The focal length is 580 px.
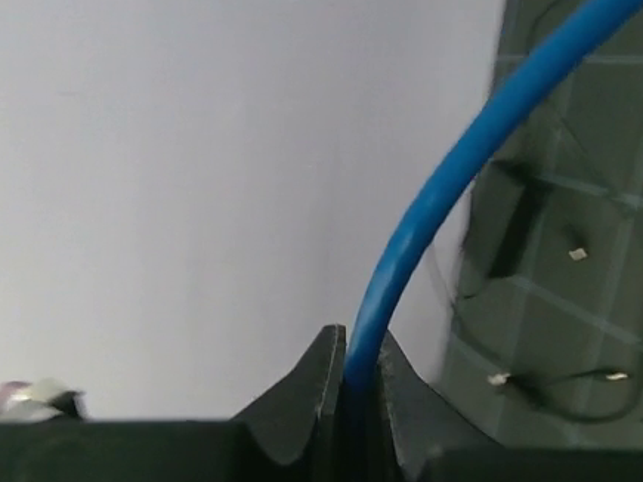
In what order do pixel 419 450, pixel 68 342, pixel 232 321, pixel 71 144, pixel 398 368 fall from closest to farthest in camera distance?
pixel 419 450, pixel 398 368, pixel 71 144, pixel 68 342, pixel 232 321

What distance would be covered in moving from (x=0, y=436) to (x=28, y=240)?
0.60 metres

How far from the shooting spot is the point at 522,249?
57.0 centimetres

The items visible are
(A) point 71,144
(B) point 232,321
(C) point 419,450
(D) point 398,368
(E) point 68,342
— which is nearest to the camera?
(C) point 419,450

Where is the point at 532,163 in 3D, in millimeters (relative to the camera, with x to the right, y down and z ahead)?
(210, -77, 564)

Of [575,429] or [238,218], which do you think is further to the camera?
[238,218]

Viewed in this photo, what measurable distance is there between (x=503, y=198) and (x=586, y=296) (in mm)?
121

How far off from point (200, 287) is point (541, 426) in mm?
385

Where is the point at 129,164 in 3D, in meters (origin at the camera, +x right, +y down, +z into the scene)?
(-0.188, -0.074, 0.587)

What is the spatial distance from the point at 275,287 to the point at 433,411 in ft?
1.94

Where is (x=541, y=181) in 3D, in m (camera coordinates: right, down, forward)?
(0.214, -0.058, 0.552)

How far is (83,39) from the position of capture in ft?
1.79

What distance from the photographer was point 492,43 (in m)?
0.63

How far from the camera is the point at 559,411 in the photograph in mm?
521

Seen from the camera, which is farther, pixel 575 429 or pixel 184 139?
pixel 184 139

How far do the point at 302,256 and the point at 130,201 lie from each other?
0.635ft

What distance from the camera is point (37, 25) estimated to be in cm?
53.2

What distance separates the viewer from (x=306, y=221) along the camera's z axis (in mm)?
663

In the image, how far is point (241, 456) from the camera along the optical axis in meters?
0.04

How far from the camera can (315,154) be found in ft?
2.11

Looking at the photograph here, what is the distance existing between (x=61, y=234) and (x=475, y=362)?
459 mm

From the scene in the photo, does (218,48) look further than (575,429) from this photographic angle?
Yes

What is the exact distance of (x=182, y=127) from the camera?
0.59 meters
